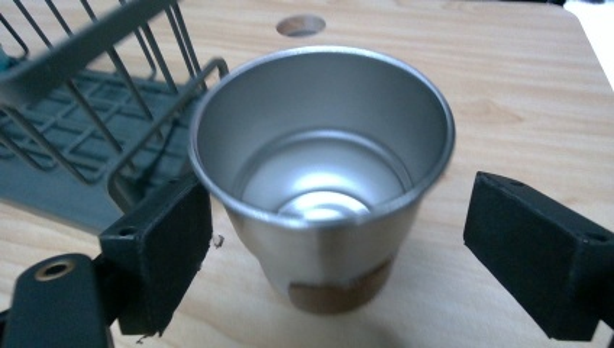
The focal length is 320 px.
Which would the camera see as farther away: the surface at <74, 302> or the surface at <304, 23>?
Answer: the surface at <304, 23>
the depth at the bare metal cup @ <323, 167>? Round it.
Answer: 14cm
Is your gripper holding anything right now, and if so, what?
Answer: No, my gripper is open and isn't holding anything.
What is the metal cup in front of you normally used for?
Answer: Holding drinks
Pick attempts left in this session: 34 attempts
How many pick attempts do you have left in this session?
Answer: I have 34 attempts left in this session.
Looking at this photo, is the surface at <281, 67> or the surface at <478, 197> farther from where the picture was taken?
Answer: the surface at <281, 67>
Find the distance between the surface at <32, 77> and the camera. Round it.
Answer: 9cm
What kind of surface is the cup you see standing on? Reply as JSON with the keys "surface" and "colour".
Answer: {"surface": "wood-grain tabletop", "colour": "light brown"}
